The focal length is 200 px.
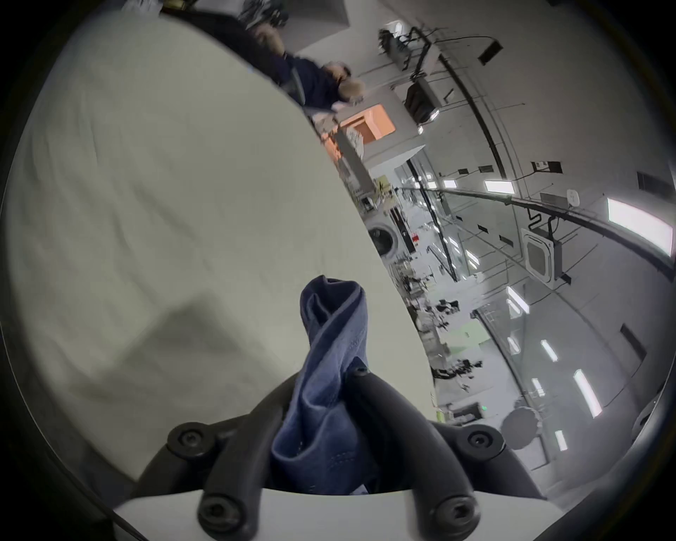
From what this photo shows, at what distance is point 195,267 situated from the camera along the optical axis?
5.27 inches

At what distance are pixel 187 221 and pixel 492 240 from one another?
35.923 feet

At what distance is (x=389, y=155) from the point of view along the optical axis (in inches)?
233.01

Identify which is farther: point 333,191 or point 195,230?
point 333,191

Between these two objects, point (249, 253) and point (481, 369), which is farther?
point (481, 369)

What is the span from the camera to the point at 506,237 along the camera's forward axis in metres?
6.56

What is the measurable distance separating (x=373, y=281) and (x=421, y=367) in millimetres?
662

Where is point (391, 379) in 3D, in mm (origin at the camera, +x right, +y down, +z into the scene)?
(137, 280, 455)

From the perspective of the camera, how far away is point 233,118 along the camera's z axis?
239 mm

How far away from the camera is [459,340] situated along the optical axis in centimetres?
494.5

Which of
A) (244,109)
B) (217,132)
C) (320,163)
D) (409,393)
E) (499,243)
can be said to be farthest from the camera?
(499,243)

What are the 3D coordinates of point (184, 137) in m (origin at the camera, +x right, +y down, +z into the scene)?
(-0.168, -0.146, 0.141)

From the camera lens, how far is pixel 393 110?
16.958 ft

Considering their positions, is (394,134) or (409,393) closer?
(409,393)

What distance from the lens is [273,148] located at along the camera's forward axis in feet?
1.13

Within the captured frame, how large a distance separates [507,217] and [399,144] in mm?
5102

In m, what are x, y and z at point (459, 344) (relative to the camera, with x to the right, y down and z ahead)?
(3.481, 2.110, 4.826)

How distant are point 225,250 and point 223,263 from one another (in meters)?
0.01

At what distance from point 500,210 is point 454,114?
4287 millimetres

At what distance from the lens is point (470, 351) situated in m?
4.35

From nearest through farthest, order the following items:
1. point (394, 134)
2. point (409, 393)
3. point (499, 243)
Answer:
point (409, 393) < point (394, 134) < point (499, 243)

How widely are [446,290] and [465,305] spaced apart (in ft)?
3.29

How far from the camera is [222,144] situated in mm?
200
